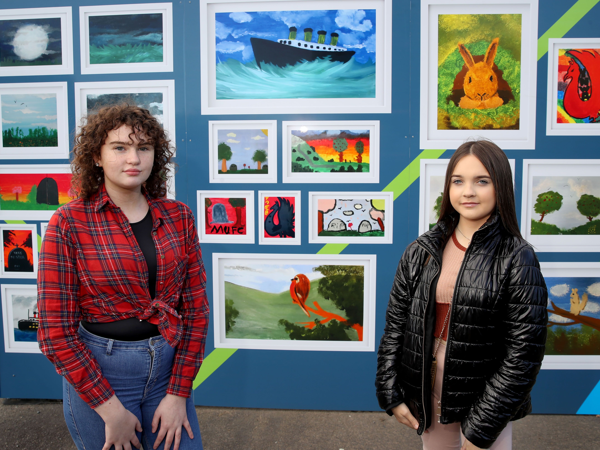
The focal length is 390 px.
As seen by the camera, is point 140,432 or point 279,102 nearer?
point 140,432

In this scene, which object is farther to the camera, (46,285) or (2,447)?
(2,447)

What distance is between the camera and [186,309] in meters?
1.51

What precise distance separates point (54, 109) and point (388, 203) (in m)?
2.47

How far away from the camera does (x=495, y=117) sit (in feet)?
8.51

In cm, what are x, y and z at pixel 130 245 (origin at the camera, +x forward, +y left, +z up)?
(135, 59, -7)

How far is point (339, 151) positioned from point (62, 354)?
6.44 feet

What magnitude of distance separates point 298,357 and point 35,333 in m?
2.00

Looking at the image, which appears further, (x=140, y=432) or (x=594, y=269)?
(x=594, y=269)

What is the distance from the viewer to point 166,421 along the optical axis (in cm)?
140

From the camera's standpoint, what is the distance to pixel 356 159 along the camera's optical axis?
265 centimetres

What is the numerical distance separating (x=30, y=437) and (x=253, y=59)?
2.91 metres

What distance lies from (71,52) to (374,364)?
10.0ft

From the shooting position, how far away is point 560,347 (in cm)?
269

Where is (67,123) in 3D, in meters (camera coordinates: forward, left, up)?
(2.79, 1.66, 0.73)

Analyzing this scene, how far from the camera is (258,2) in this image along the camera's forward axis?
2.62m

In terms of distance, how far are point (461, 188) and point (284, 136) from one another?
4.90 ft

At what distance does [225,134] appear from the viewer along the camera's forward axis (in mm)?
2697

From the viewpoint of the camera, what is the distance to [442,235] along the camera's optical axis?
1553 mm

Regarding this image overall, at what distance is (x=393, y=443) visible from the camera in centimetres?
247

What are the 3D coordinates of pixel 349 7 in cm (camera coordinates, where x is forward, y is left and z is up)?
(259, -33, 145)
